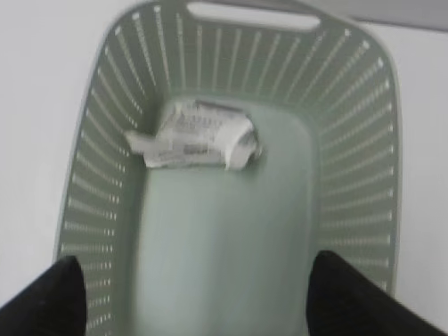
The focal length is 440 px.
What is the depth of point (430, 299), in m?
0.283
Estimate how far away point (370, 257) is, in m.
0.219
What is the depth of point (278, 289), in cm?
27.8
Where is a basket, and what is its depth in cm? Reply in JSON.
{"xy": [195, 256], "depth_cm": 27.7}
